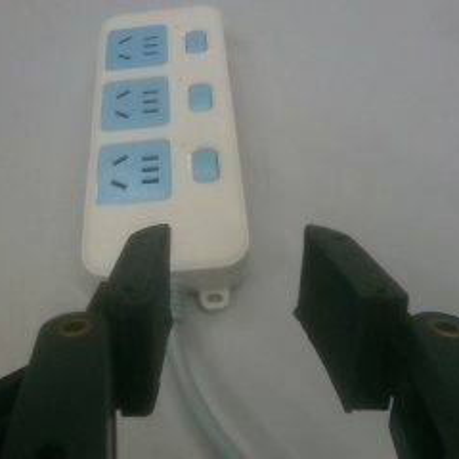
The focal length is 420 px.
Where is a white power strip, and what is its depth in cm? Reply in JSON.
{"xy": [165, 178], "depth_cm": 18.6}
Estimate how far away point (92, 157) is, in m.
0.196
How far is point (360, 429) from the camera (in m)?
0.161
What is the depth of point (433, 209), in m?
0.201
